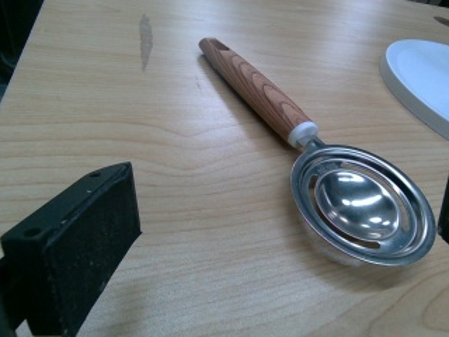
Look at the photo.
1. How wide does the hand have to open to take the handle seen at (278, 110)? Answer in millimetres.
I'd say 19 millimetres.
